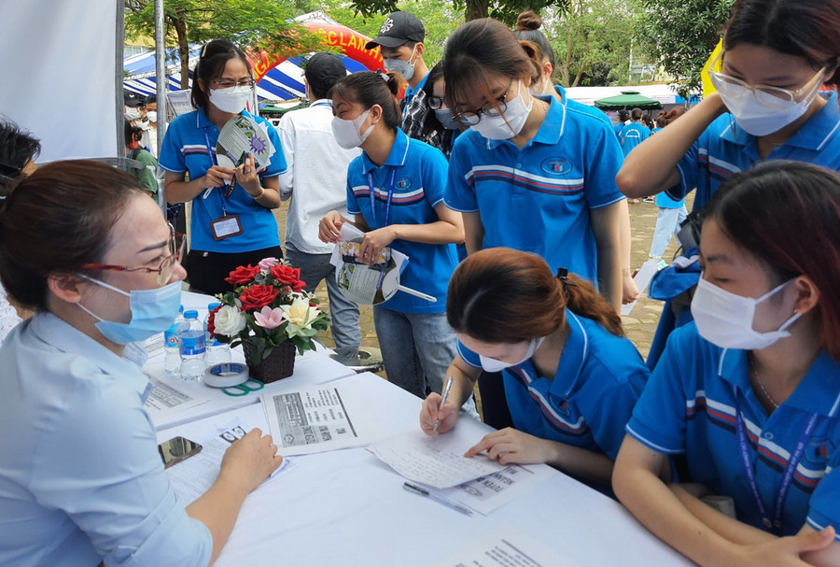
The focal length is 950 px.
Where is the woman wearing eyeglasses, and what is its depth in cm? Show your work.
Pixel: (530, 163)
Edge pixels: (455, 34), (617, 308)
Span in pixels = sqrt((617 - 455)^2 + (308 - 34)^2) = 318 px
Actual span ≈ 70.6 cm
Distance = focal length * actual span / span in pixels = 950 * 70.6 / 318 = 210.9 cm
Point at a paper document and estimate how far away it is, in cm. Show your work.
Pixel: (436, 456)
Edge pixels: (368, 449), (504, 467)
Span in pixels = sqrt((504 - 368)^2 + (467 - 449)^2) = 137 px
Actual span ≈ 24.4 cm
Distance = focal length * actual span / span in pixels = 950 * 24.4 / 137 = 169.2 cm
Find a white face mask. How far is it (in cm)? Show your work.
Pixel: (733, 318)
Edge pixels: (692, 304), (790, 335)
Span in pixels = sqrt((790 - 692)^2 + (335 - 304)^2) = 103 px
Actual span ≈ 15.4 cm
Distance = focal length * actual span / span in pixels = 950 * 15.4 / 103 = 142.0 cm
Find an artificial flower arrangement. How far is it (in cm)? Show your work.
Pixel: (267, 310)
Edge pixels: (210, 312), (329, 316)
Span in pixels = sqrt((329 - 210)^2 + (316 - 312)^2) = 119 px
Actual span ≈ 25.4 cm
Distance = focal length * actual span / span in pixels = 950 * 25.4 / 119 = 202.8 cm
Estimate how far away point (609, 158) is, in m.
2.07
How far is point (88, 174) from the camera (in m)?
1.40
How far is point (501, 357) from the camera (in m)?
1.73
